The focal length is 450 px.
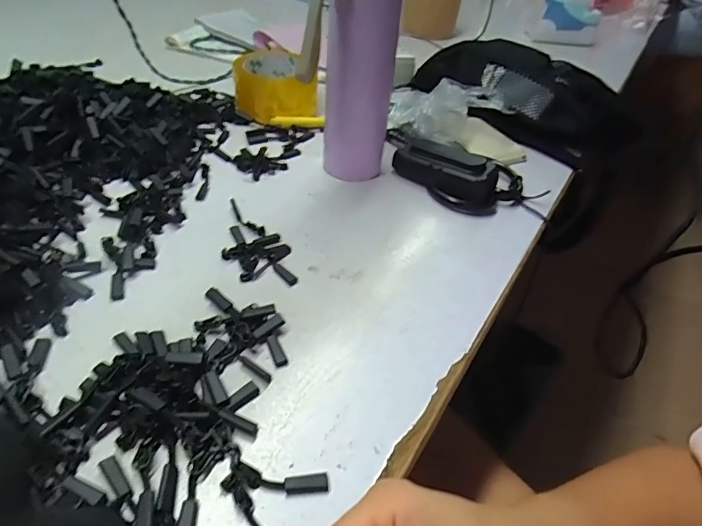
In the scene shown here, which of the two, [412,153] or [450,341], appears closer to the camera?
[450,341]

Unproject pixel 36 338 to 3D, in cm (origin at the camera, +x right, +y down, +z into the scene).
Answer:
(-20.8, 5.0, 29.8)

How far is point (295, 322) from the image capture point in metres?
0.330

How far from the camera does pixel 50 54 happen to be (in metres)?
1.023

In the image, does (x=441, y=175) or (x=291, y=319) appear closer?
(x=291, y=319)

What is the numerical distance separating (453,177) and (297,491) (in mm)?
322

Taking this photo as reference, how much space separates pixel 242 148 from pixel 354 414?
1.114 ft

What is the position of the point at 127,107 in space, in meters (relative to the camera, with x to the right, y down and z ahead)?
(-0.231, -0.160, 0.462)

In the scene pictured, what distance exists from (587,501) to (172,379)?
0.246 m

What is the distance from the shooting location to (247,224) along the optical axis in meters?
0.400

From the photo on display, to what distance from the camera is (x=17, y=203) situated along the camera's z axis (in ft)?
1.239

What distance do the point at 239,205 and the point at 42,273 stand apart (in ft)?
0.547

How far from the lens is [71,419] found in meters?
0.261

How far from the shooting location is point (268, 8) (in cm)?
95.4

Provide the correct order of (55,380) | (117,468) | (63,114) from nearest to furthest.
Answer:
(117,468) → (55,380) → (63,114)

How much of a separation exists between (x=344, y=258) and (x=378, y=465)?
17.3 cm

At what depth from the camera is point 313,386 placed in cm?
29.4

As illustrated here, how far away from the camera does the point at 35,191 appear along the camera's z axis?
38.8 cm

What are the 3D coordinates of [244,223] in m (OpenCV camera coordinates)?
(-0.096, -0.036, 0.402)

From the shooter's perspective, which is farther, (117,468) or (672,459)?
(672,459)

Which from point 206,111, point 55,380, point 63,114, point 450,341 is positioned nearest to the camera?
point 55,380

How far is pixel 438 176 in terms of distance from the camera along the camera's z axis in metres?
0.454

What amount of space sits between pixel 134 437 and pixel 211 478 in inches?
1.98
